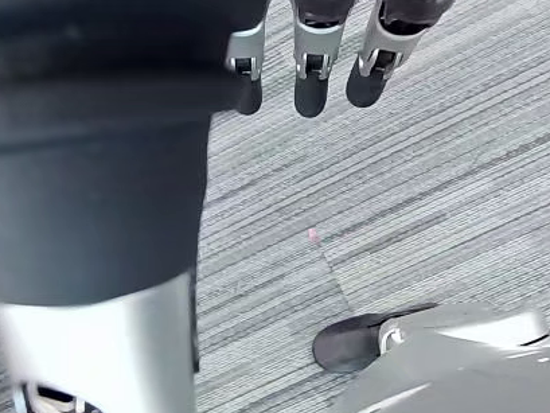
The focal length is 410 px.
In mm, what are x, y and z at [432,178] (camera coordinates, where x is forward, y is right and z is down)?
(607, 229, -41)

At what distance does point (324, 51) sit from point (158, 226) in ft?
0.439

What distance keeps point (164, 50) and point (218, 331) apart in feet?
1.975

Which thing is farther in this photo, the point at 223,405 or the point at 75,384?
the point at 223,405

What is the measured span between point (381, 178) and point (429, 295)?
0.179 metres

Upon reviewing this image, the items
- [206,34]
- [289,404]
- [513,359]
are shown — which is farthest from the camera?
[289,404]

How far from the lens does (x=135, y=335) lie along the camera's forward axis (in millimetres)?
60

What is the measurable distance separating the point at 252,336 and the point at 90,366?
56.6cm

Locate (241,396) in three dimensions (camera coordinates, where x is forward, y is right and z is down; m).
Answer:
(0.586, -0.050, 0.275)

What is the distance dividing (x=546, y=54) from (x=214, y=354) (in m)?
0.668

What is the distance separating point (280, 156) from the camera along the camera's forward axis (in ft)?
2.110

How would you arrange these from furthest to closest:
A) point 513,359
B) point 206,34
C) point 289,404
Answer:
point 289,404 > point 513,359 > point 206,34

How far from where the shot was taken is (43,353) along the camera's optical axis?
5.9 cm

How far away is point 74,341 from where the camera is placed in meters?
0.058

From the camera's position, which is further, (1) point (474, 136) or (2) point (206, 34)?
(1) point (474, 136)

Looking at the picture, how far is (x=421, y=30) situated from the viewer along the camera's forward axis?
13.4 centimetres

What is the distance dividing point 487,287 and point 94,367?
605mm

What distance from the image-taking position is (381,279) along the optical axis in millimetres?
589

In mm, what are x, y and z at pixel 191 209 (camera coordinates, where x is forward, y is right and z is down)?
(61, -13, 0)

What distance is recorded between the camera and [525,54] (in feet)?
2.050

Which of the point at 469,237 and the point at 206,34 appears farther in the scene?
the point at 469,237

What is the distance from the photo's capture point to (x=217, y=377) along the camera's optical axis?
59.6cm

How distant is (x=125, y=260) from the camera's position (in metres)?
0.055
